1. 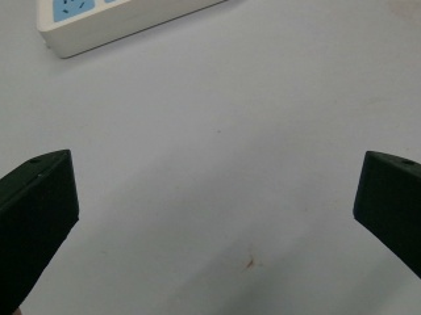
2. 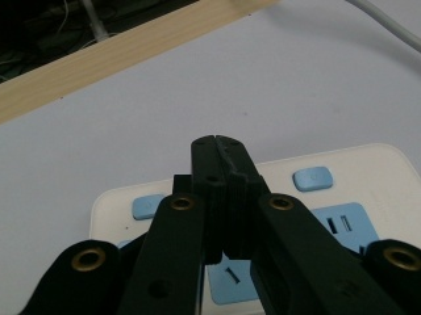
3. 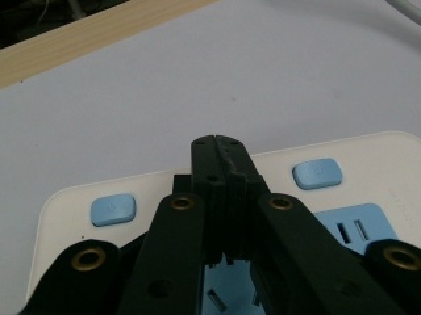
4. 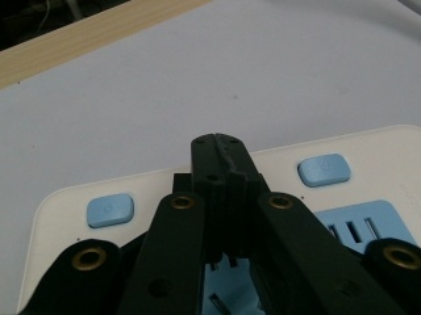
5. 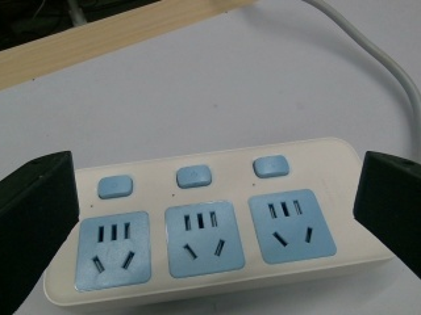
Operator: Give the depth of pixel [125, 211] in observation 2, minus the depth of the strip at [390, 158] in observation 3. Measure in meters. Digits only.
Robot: 0.026
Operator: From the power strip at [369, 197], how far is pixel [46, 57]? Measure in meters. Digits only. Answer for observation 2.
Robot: 1.610
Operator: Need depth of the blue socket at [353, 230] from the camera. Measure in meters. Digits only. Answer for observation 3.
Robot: 0.105
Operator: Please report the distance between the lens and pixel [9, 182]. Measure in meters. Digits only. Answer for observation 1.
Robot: 0.068
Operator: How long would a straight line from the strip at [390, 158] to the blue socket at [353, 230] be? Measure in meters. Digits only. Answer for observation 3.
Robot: 0.038
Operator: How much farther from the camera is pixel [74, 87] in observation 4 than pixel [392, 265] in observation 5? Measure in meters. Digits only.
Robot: 0.044
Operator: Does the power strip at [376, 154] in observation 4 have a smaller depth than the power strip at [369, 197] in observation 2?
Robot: yes
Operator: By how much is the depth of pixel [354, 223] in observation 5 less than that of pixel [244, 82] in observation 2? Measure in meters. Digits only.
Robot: 0.096
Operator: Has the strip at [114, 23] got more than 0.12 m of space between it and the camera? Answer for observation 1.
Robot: yes
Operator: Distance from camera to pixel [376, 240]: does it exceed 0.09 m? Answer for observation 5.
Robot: yes
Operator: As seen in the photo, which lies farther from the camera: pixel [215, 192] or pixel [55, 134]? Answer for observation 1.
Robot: pixel [55, 134]
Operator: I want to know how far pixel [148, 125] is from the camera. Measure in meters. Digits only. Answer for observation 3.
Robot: 0.178
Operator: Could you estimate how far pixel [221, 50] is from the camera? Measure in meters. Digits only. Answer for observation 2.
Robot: 0.261
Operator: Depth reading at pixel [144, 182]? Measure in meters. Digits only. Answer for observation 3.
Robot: 0.121
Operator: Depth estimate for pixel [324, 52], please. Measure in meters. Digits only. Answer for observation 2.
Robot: 0.244
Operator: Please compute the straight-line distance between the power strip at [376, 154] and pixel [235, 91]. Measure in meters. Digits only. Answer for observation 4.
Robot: 0.094
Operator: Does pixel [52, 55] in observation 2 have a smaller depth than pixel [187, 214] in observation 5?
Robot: no
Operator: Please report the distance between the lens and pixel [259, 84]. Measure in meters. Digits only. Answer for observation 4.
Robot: 0.185
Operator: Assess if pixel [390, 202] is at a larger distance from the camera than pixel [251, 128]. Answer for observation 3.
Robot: no
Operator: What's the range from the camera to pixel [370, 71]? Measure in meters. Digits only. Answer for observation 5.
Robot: 0.244
